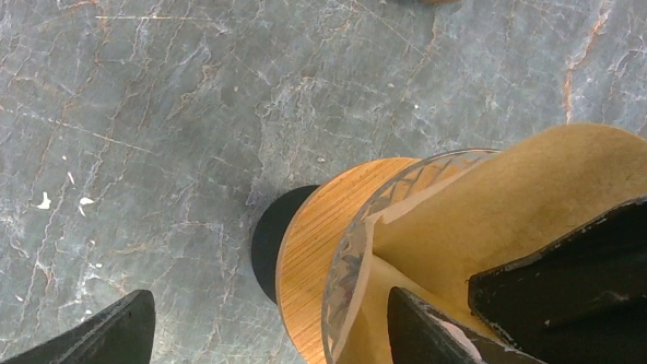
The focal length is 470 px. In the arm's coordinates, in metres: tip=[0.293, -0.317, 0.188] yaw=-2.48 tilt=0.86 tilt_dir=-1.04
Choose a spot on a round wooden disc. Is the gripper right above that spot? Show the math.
Round wooden disc: pixel (327, 211)
Spot straight below the gripper: (233, 259)
Error right in the image ~ 0.027 m
Error up in the image ~ 0.028 m
Image right, in the arm's axes = (cos(yaw), sin(yaw)) = (cos(-2.48), sin(-2.48)) = (-0.789, -0.614)
Image up, in the arm's axes = (-sin(yaw), cos(yaw)) = (0.614, -0.789)
Move = error right * image right + error up * image up = 0.027 * (-0.789, -0.614) + 0.028 * (0.614, -0.789) = (-0.004, -0.039) m
Target = tip + move = (0.293, -0.317) + (-0.004, -0.039) = (0.289, -0.356) m
Length of the move = sqrt((-0.004)**2 + (-0.039)**2) = 0.039 m
Lined up (within 0.02 m)? 0.039 >= 0.02, so no
